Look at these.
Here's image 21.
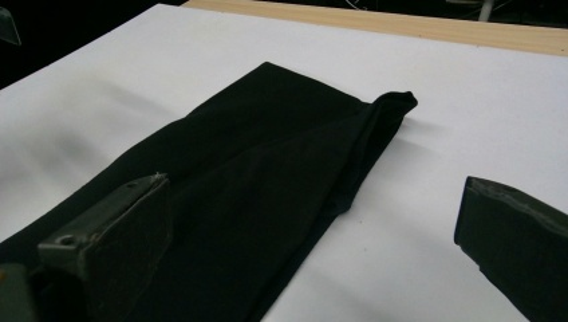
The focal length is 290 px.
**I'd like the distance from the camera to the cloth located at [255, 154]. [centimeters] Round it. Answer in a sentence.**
The camera is separated from the cloth located at [255, 154] by 25 centimeters.

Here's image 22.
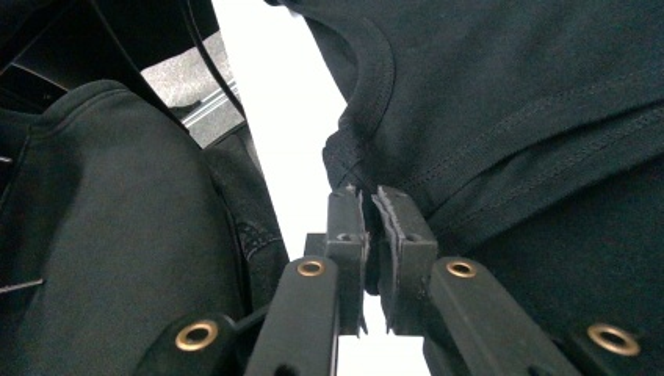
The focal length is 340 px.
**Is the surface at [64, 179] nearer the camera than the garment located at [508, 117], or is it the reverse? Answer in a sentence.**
Looking at the surface at [64, 179] and the garment located at [508, 117], the camera sits closer to the garment located at [508, 117].

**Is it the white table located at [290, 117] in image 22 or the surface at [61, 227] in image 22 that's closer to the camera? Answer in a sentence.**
Comparing the white table located at [290, 117] in image 22 and the surface at [61, 227] in image 22, the smaller distance from the camera belongs to the white table located at [290, 117] in image 22.

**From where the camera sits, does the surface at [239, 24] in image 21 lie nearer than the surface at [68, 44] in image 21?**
Yes.

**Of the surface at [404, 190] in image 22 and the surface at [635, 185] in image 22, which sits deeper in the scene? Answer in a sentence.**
Of the two, the surface at [404, 190] in image 22 and the surface at [635, 185] in image 22, the farther is the surface at [404, 190] in image 22.

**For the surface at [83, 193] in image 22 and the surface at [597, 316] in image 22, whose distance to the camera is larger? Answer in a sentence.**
Between the surface at [83, 193] in image 22 and the surface at [597, 316] in image 22, the greater distance from the camera belongs to the surface at [83, 193] in image 22.

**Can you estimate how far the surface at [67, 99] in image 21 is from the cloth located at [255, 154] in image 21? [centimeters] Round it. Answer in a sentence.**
The distance of the cloth located at [255, 154] in image 21 from the surface at [67, 99] in image 21 is about 33 centimeters.

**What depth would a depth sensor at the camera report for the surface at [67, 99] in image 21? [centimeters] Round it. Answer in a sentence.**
The camera sees the surface at [67, 99] in image 21 at a depth of 41 centimeters.

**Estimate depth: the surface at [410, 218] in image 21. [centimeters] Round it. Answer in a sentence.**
Relative to the camera, the surface at [410, 218] in image 21 sits at a depth of 19 centimeters.

